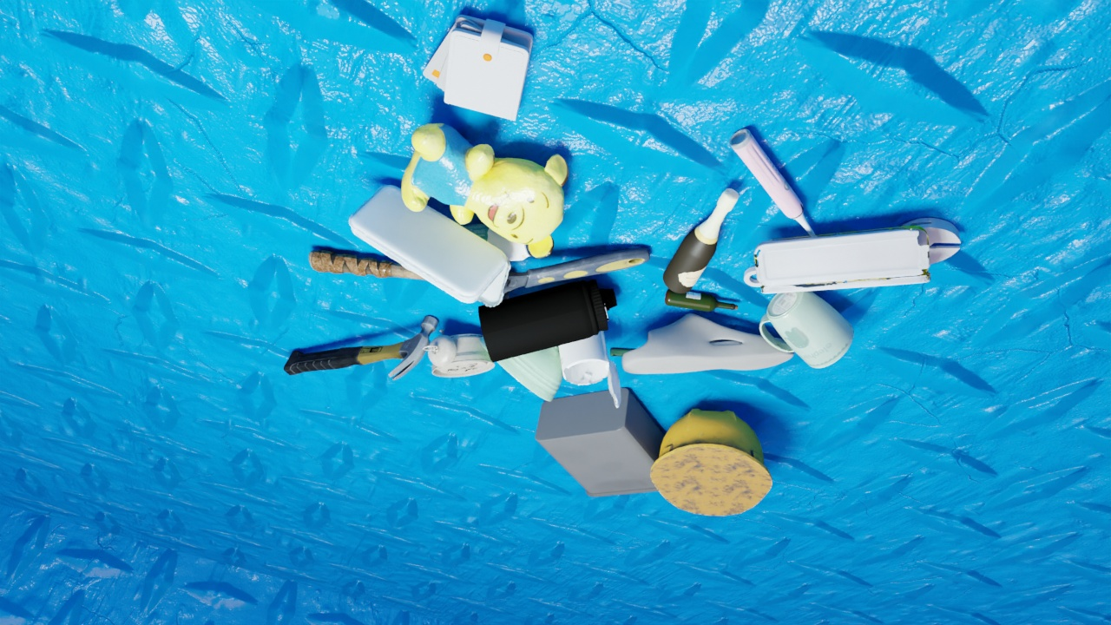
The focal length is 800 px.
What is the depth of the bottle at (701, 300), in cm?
116.5
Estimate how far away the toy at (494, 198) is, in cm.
100.2
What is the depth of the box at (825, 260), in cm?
102.2
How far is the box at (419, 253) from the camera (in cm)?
108.5
